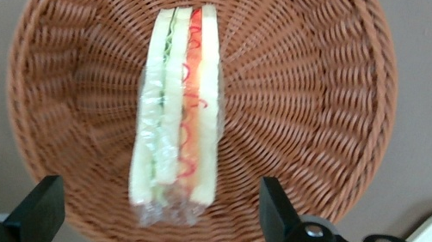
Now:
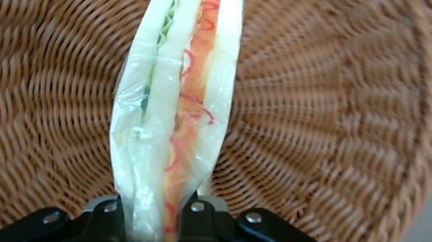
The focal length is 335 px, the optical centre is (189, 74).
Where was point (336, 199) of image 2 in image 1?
[310, 175]
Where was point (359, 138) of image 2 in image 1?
[329, 129]
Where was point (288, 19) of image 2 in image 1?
[280, 34]
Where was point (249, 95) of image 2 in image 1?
[247, 91]
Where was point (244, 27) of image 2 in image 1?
[247, 39]
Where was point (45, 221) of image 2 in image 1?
on the gripper
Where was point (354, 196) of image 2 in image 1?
[324, 173]
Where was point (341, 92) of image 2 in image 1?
[318, 93]
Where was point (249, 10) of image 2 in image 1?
[252, 27]
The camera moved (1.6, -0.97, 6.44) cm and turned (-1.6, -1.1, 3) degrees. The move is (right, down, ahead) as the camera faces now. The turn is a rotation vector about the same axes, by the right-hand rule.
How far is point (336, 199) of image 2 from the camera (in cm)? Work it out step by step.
Same point in image 1: (310, 175)
Lens distortion: small
With the camera's turn undone = (310, 175) rotated by (1.6, 1.1, -3) degrees = (321, 159)
Shift in y = 159 - 199 = -40 px
Pixels from centre = 159 - 74 = 85 px
Depth = (focal length * move down - pixels from centre * move ahead) / shift = (335 * (-0.97) - 85 * 6.44) / (-40) = (-324.95 - 547.4) / (-40) = -872.35 / (-40) = 21.8 cm
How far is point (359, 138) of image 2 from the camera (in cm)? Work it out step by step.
Same point in image 1: (329, 129)
Lens distortion: small
With the camera's turn undone = (329, 129) rotated by (1.6, 1.1, -3) degrees = (339, 112)
Shift in y = 112 - 138 = -26 px
Pixels from centre = 112 - 74 = 38 px
Depth = (focal length * move down - pixels from centre * move ahead) / shift = (335 * (-0.97) - 38 * 6.44) / (-26) = (-324.95 - 244.72) / (-26) = -569.67 / (-26) = 21.9 cm
